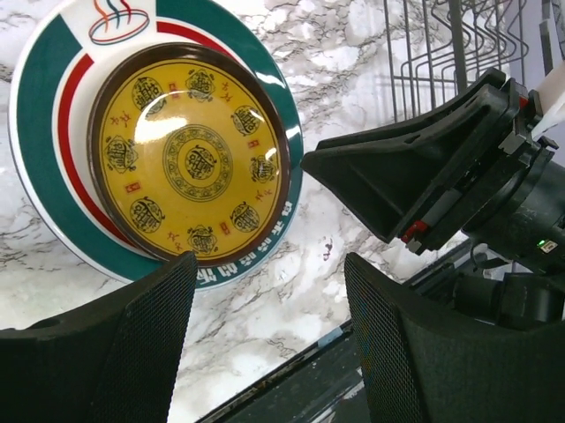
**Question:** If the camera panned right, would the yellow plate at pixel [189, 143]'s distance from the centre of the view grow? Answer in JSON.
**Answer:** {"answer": "yes"}

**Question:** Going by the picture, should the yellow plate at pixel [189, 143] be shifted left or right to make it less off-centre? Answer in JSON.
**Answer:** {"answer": "right"}

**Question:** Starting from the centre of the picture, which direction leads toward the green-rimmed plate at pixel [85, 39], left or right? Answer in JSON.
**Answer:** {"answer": "left"}

